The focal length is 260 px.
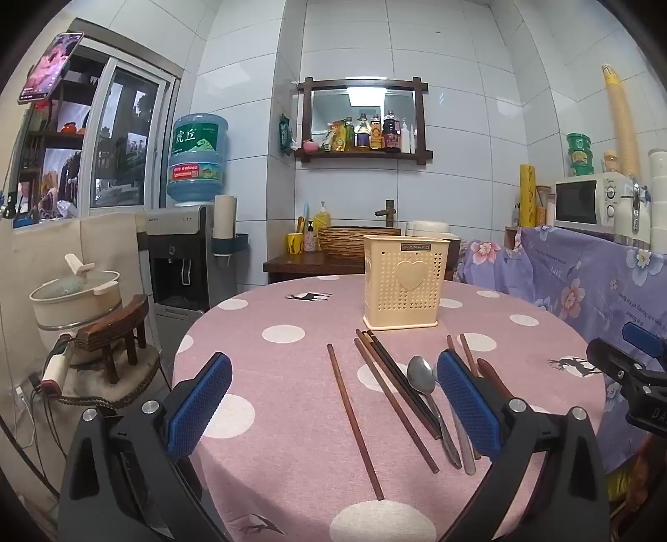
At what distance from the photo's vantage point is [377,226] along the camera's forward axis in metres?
1.405

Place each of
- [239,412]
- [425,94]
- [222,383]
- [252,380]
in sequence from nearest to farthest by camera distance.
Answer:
1. [222,383]
2. [239,412]
3. [252,380]
4. [425,94]

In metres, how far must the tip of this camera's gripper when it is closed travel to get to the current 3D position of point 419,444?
0.143

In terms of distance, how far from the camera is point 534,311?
47.9cm

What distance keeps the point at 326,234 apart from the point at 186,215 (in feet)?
1.900

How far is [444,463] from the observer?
156 mm

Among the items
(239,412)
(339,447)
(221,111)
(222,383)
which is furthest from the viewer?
(221,111)

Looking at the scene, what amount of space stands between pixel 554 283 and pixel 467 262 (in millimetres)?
430

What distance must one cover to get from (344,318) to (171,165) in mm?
956

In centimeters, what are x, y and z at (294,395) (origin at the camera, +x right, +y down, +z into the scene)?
(-4.3, 12.6, 25.6)

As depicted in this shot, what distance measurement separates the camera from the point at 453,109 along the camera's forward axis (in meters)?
1.162

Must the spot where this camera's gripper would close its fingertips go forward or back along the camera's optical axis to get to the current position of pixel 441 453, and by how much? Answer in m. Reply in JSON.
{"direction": "forward", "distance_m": 0.038}

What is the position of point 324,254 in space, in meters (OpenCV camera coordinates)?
(-0.048, -0.126, 1.256)

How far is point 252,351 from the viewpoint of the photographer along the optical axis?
347 mm

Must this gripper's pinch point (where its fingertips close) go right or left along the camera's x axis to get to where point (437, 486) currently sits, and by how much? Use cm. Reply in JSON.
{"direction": "right", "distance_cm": 7.8}

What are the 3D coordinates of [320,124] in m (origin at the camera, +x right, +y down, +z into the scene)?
(-0.083, -0.924, 1.327)

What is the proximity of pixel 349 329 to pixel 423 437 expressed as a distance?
0.827ft

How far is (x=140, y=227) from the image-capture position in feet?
2.777

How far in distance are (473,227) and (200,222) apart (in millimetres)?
1400

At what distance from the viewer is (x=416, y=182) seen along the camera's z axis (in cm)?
131.7

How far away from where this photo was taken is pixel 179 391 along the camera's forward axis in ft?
0.230

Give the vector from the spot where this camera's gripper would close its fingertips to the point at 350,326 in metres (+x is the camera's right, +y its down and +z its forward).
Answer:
(0.029, 0.047, 0.311)

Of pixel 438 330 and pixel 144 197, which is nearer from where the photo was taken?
pixel 438 330

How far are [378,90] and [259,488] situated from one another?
1.708 metres

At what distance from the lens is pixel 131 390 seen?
363 mm

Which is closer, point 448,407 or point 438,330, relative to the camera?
point 448,407
